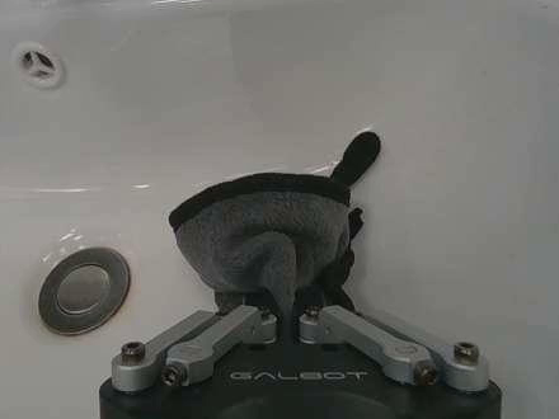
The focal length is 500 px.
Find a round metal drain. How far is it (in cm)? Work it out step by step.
Pixel: (83, 291)
Edges: (39, 313), (128, 269)
Span in the image = sqrt((128 - 39)^2 + (313 - 269)^2) = 99 px
Actual span: about 6.0 cm
Distance = focal length * actual span / span in the image = 500 * 6.0 / 99 = 30.3 cm
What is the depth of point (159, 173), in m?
0.32
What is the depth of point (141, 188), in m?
0.32
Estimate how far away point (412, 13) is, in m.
0.22
